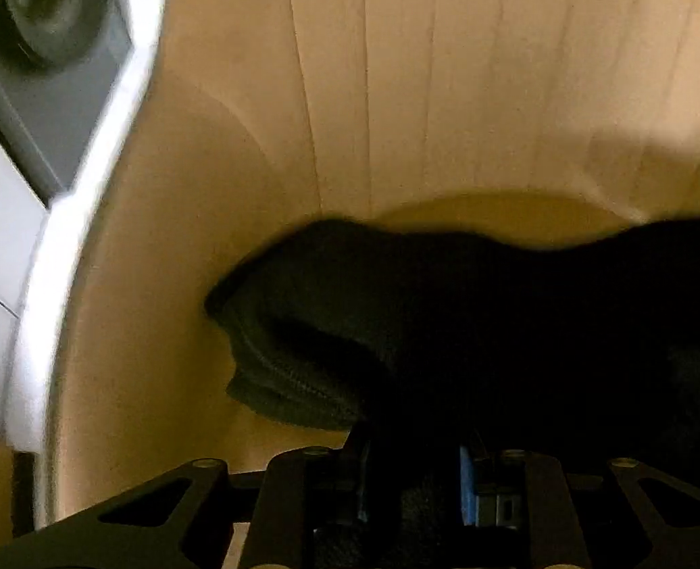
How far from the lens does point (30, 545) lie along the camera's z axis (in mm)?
60

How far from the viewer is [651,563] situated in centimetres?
5.3

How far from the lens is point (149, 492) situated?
0.08 metres

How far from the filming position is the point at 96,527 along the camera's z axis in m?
0.07

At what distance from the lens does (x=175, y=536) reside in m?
0.07

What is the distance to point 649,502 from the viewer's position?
67 millimetres

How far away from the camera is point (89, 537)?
6.4 cm

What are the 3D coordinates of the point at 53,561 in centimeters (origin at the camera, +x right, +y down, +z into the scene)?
(-4.6, 3.9, 5.7)

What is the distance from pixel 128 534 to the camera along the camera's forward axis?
0.07 m

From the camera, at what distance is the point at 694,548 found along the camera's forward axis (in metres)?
0.05
